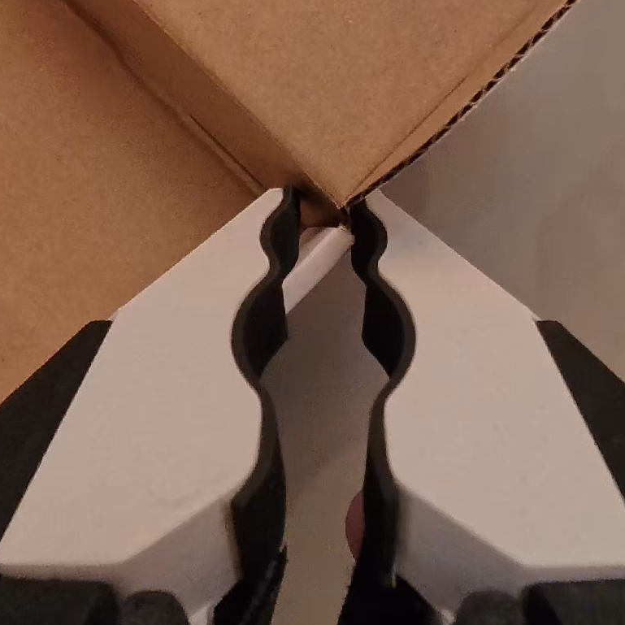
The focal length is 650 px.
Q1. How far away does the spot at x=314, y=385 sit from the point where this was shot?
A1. 7.2 in

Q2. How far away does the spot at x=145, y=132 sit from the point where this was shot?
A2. 6.8 in

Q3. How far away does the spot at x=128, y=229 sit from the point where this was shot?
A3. 6.9 in

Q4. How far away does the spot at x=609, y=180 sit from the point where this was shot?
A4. 7.3 in

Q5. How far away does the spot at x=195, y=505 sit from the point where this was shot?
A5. 2.8 in

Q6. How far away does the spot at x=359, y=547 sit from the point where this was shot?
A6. 7.3 in

